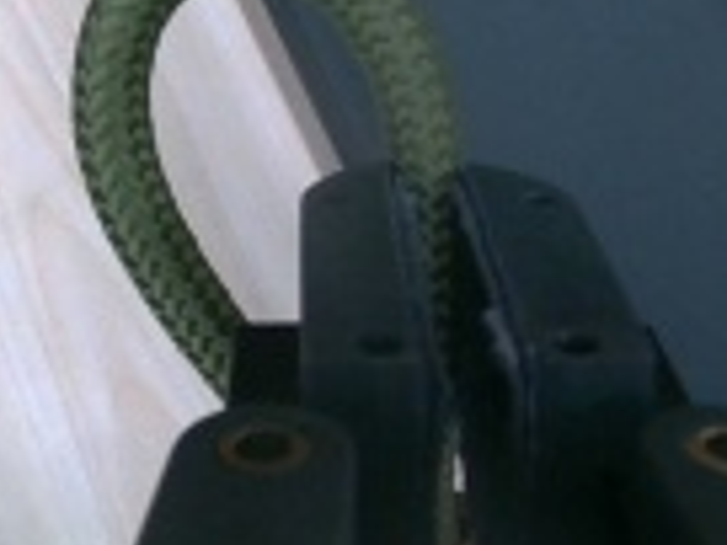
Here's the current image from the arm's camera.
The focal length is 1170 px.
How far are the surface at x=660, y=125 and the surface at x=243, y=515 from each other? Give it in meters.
0.193 m.
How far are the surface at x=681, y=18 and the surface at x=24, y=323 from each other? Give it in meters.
0.154 m.
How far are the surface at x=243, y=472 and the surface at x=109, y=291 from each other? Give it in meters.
0.189 m.
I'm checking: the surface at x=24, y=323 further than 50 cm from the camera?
Nope.
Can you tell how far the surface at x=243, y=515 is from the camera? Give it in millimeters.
65 mm.
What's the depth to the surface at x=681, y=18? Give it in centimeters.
23.7 cm.
